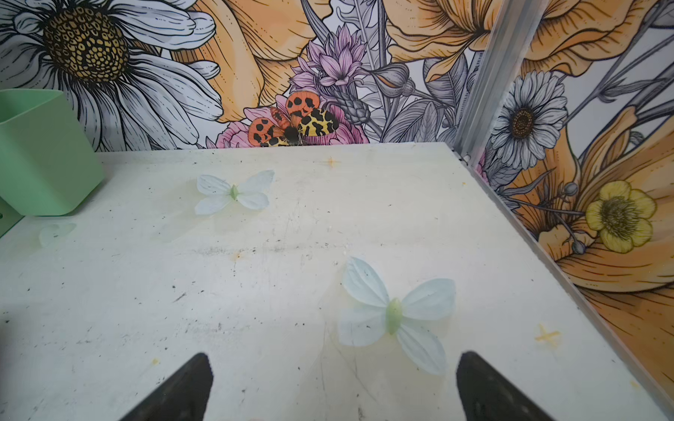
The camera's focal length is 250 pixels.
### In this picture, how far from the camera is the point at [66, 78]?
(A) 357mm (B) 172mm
A

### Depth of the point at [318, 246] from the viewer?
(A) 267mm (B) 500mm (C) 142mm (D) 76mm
A

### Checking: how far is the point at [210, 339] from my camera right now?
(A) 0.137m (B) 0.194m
B

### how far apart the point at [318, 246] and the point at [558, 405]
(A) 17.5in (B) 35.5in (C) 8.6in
C

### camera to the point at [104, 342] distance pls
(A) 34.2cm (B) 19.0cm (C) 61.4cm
B

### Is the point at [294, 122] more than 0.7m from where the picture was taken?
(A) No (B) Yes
A

